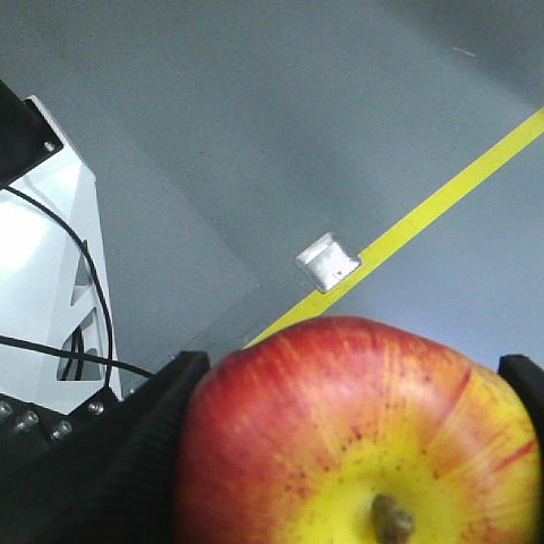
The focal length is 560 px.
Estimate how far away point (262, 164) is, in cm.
143.7
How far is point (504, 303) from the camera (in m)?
1.138
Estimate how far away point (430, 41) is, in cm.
157.5
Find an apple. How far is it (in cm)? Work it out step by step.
Position in the image: (347, 430)
Endpoints: (183, 430), (533, 430)
Apparent size = 533 − 183 = 350 px
Physical size ≈ 6.1 cm
Distance from the camera = focal length × physical size ÷ apparent size = 560 × 6.1 ÷ 350 = 9.8 cm
